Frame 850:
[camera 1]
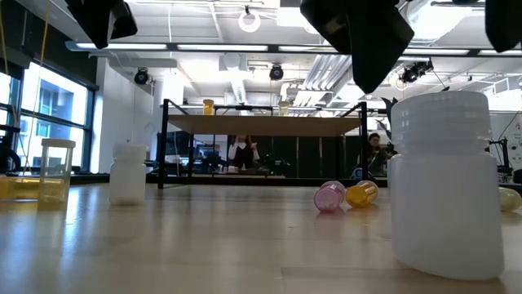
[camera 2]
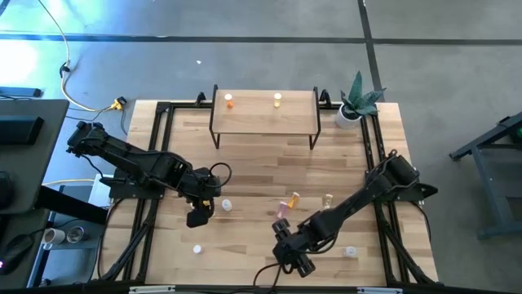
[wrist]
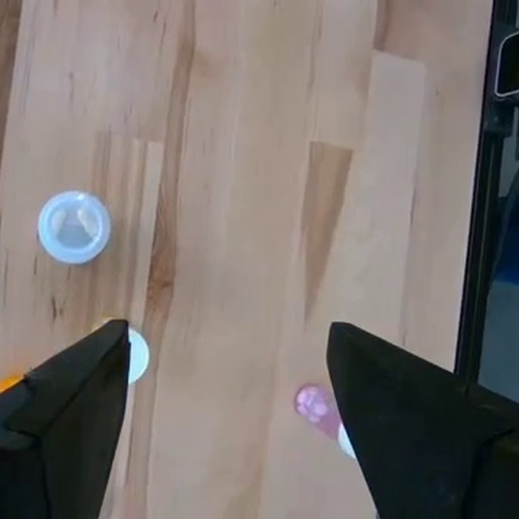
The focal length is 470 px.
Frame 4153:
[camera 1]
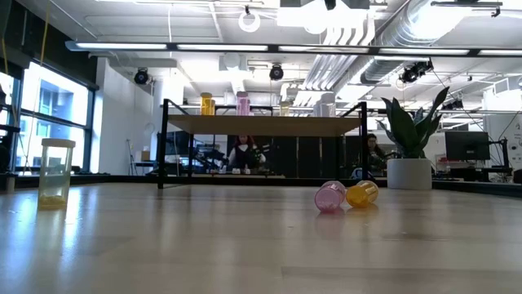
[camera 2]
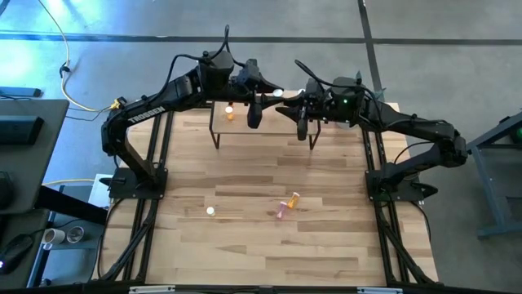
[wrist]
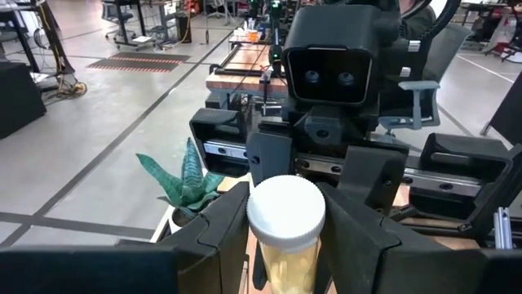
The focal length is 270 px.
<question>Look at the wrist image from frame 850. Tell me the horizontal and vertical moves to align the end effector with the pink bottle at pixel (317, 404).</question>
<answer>right: 6.7cm / down: 13.1cm</answer>
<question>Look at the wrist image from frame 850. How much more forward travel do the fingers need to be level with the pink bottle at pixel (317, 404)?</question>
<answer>around 15.4cm</answer>
